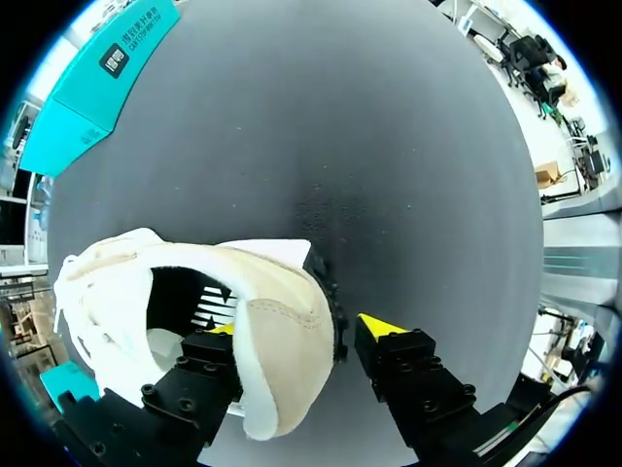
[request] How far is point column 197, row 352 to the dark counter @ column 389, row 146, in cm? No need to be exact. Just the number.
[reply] 20
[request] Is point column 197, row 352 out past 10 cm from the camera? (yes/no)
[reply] no
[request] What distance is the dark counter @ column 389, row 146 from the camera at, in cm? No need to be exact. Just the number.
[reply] 16
